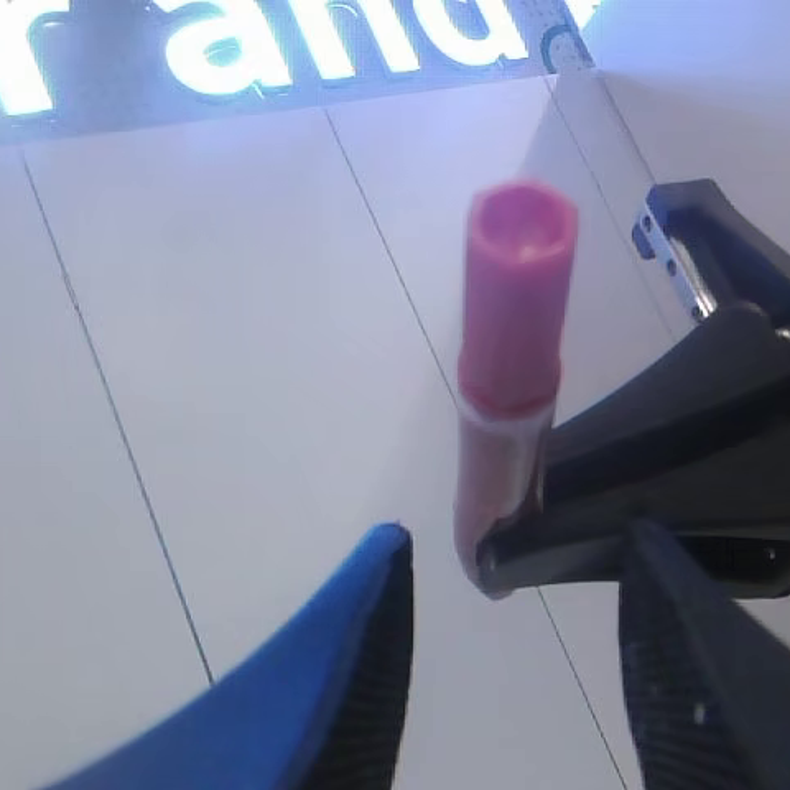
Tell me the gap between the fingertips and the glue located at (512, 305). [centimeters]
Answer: 5.3 centimetres
